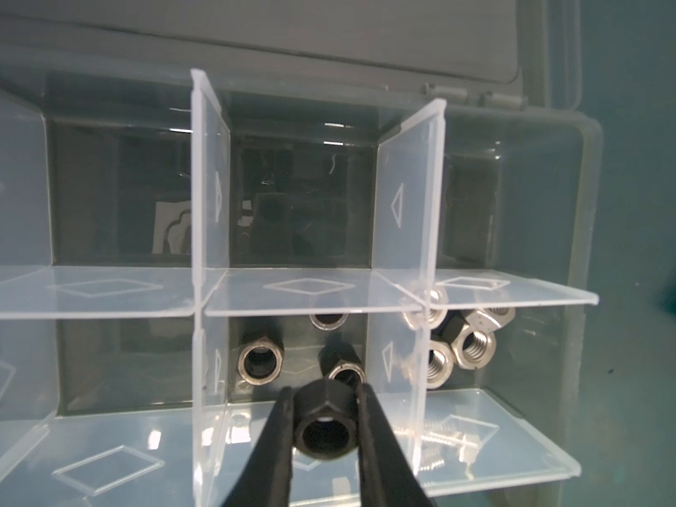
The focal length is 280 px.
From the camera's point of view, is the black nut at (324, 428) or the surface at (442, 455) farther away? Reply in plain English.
Looks like the surface at (442, 455).
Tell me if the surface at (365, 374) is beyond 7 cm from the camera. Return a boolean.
true
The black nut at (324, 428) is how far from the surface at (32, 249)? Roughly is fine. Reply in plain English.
I get 13 cm.
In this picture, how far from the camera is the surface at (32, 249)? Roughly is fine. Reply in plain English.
11 cm or so.
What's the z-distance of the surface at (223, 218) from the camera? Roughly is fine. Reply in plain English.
Close to 12 cm.
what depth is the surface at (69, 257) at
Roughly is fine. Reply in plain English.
Close to 12 cm.
